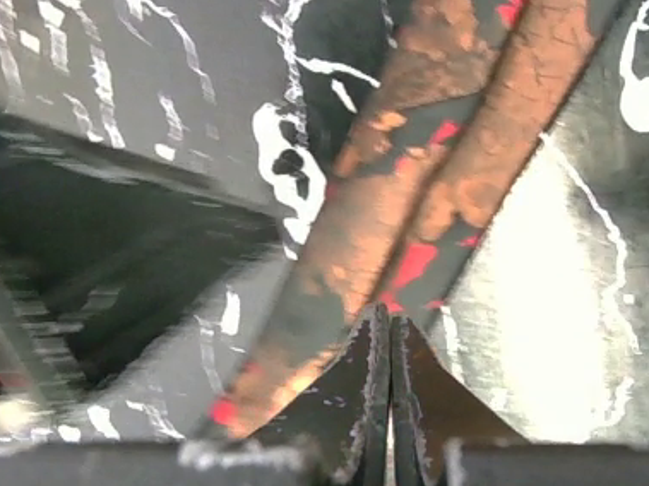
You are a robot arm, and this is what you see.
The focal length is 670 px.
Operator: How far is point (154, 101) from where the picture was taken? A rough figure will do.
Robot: 0.28 m
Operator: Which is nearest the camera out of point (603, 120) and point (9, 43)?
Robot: Point (603, 120)
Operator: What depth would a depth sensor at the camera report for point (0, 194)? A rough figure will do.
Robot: 0.15 m
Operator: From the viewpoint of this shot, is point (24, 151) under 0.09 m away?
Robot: No
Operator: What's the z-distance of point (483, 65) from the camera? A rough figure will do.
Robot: 0.18 m
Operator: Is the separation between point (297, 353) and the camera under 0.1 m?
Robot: No
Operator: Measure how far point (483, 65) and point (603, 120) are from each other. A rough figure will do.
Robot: 0.04 m
